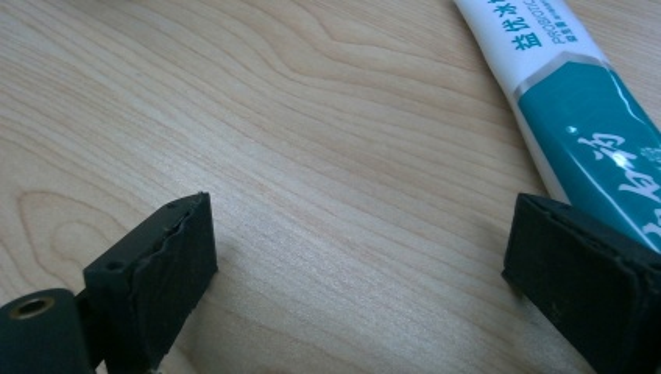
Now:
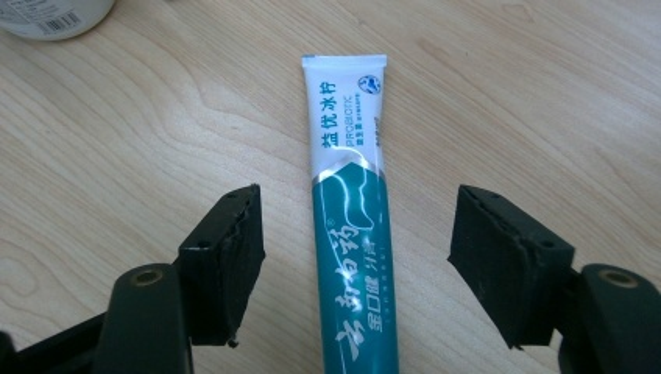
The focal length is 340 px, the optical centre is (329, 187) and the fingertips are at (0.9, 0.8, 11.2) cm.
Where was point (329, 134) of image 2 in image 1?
[523, 36]
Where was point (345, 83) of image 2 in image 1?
out of view
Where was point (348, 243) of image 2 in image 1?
[617, 153]
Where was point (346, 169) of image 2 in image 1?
[564, 70]
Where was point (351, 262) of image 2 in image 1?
[640, 175]
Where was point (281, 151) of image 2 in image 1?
[441, 80]
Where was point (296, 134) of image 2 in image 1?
[456, 62]
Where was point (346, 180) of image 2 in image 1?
[571, 81]
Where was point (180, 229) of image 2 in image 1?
[320, 174]
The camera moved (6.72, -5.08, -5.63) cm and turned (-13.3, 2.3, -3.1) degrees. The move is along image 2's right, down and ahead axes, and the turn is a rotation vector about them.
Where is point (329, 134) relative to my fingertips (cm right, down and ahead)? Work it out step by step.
Same point in image 1: (523, 36)
Lens distortion: small
Without the rotation = (523, 36) rotated by (13.3, -2.3, 3.1) degrees = (542, -54)
Shift in x = 542 - 329 = 213 px
Pixels from centre = 542 - 329 = 213 px
Depth = (focal length × move right - pixels from centre × move ahead) / shift = (340 × 6.72 - 213 × (-5.63)) / 213 = (2284.8 - (-1199.19)) / 213 = 3483.99 / 213 = 16.4 cm
Right of the camera = (x - centre x) × depth / focal length = (329 - 329) × 16.4 / 340 = 0.0 cm
Down from the camera = (y - centre y) × depth / focal length = (134 - 187) × 16.4 / 340 = -2.6 cm
From the fingertips = (right, down, depth) - fingertips = (0.0, -2.6, 16.4) - (0.9, 0.8, 11.2) = (-0.9, -3.4, 5.2) cm
Between the fingers? no
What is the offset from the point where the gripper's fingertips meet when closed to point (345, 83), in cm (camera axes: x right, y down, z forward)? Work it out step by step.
Same point in image 1: out of view, so can't triangulate
Depth ≈ 17.3 cm
Right of the camera = (x - centre x) × depth / focal length = (345 - 329) × 17.3 / 340 = 0.8 cm
Down from the camera = (y - centre y) × depth / focal length = (83 - 187) × 17.3 / 340 = -5.3 cm
From the fingertips = (right, down, depth) - fingertips = (0.8, -5.3, 17.3) - (0.9, 0.8, 11.2) = (-0.1, -6.1, 6.1) cm
Between the fingers? no
